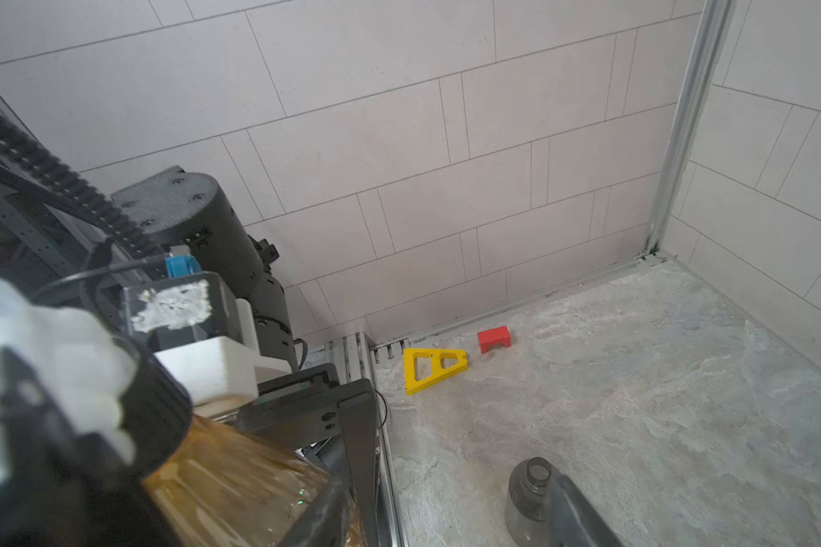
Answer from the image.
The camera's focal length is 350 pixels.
Need to align with the dark grey bottle: what's my horizontal and vertical correction? Give it in cm.
right: 9.0, down: 30.2

In the approach direction, what's the distance between the fingertips and the dark grey bottle? Give it in cm.
19.5

